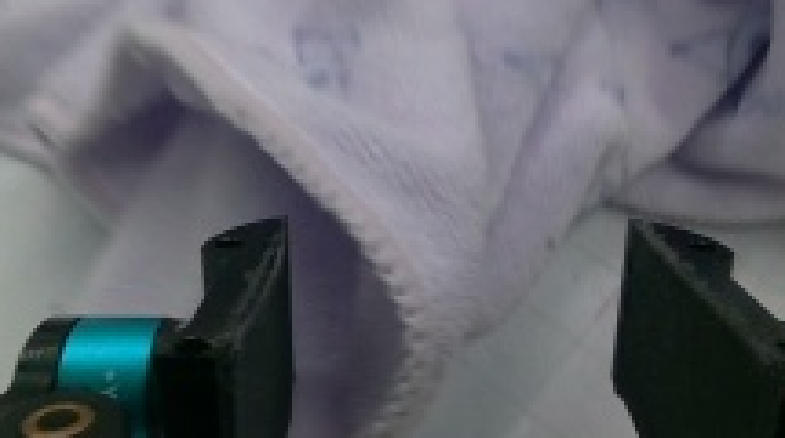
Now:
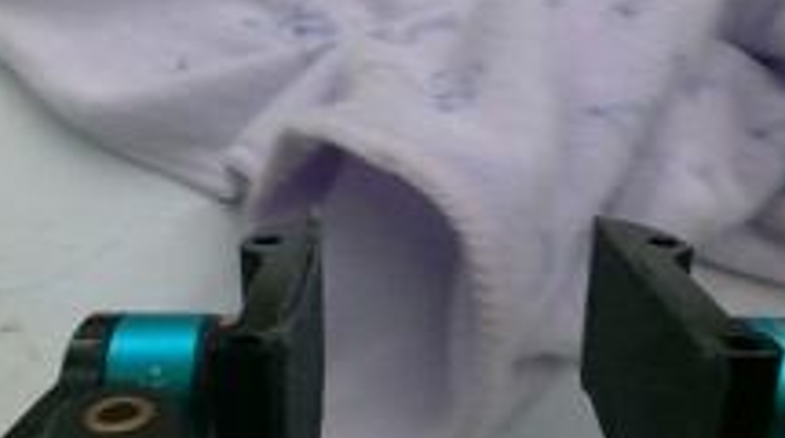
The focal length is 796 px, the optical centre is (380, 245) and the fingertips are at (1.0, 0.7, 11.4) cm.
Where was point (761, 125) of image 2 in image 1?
[682, 39]
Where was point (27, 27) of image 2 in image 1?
out of view
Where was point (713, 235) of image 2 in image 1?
[635, 174]
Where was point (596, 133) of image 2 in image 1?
[500, 75]
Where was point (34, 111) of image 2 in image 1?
out of view
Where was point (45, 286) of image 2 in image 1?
out of view
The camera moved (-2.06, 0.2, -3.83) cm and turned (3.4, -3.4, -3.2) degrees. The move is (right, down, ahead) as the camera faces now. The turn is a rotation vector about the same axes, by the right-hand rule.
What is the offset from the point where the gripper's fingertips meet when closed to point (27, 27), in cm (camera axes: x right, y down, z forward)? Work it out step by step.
Match in image 1: out of view, so can't triangulate
Depth ≈ 26.8 cm
Right of the camera = (x - centre x) * depth / focal length = (27 - 380) * 26.8 / 796 = -11.9 cm
Down from the camera = (y - centre y) * depth / focal length = (27 - 245) * 26.8 / 796 = -7.3 cm
From the fingertips = (right, down, depth) - fingertips = (-11.9, -7.3, 26.8) - (1.0, 0.7, 11.4) = (-12.9, -8.0, 15.4) cm
Between the fingers? no
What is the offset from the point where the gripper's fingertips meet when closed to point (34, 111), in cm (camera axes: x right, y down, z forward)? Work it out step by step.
Match in image 1: out of view, so can't triangulate
Depth ≈ 24.7 cm
Right of the camera = (x - centre x) * depth / focal length = (34 - 380) * 24.7 / 796 = -10.7 cm
Down from the camera = (y - centre y) * depth / focal length = (111 - 245) * 24.7 / 796 = -4.2 cm
From the fingertips = (right, down, depth) - fingertips = (-10.7, -4.2, 24.7) - (1.0, 0.7, 11.4) = (-11.7, -4.9, 13.3) cm
Between the fingers? no
